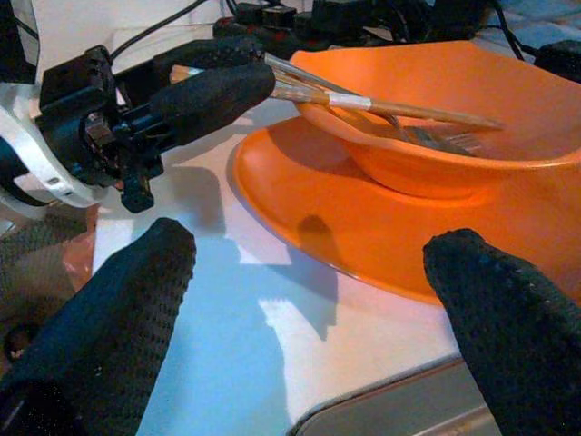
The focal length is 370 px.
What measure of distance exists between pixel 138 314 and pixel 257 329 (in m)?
0.100

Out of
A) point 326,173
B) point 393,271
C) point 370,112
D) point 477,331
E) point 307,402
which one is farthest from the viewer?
point 326,173

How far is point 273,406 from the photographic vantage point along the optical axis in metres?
0.138

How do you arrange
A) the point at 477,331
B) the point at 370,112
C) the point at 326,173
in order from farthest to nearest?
the point at 326,173, the point at 370,112, the point at 477,331

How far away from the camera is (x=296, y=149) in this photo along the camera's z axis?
0.852 ft

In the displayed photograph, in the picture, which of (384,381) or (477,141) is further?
(477,141)

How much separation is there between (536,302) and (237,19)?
54.8 centimetres

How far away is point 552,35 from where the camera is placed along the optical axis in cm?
44.9

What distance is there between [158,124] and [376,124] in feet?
0.441

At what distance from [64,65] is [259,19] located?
395 millimetres

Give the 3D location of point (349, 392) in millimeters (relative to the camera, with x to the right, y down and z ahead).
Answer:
(24, 70, 141)

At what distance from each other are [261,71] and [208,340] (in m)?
0.121

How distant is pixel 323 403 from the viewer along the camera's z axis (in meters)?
0.139

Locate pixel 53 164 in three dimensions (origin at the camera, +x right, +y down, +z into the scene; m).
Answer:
(-0.096, -0.020, 0.147)

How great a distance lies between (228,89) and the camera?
152 millimetres

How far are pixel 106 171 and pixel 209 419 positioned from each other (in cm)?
11.1

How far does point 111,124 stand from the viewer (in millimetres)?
153

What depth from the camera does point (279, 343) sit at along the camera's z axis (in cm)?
15.7

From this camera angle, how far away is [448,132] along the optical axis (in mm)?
258

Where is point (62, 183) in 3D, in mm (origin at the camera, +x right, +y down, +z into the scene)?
(-95, -12, 150)

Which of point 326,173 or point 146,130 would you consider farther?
point 326,173

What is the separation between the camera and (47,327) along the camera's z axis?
0.200ft

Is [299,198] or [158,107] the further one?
[299,198]
